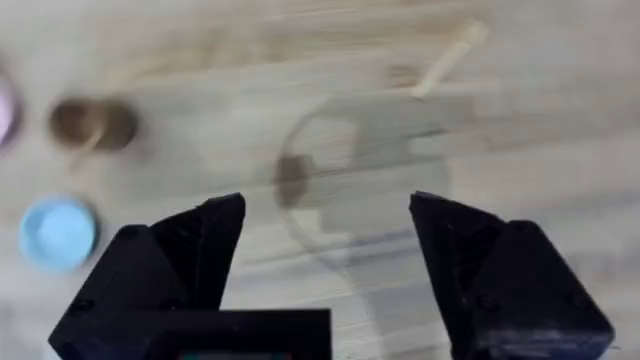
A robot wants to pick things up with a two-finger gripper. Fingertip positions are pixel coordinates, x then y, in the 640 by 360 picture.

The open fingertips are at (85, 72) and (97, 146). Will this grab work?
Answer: No

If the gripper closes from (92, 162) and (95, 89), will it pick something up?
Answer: Yes

